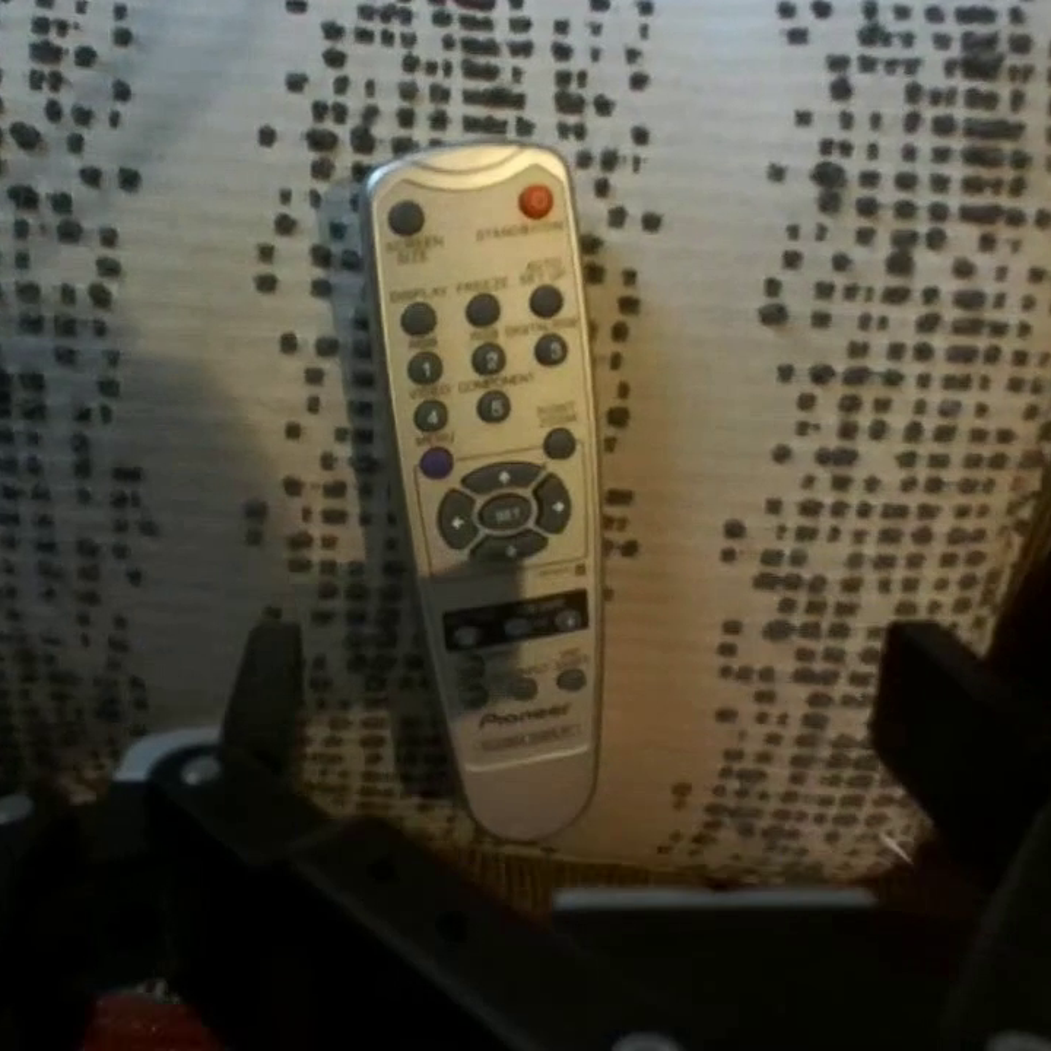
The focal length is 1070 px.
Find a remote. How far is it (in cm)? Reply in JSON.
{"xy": [482, 330], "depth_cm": 24.3}
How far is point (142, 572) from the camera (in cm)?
26.4
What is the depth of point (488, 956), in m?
0.080
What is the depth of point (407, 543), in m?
0.255
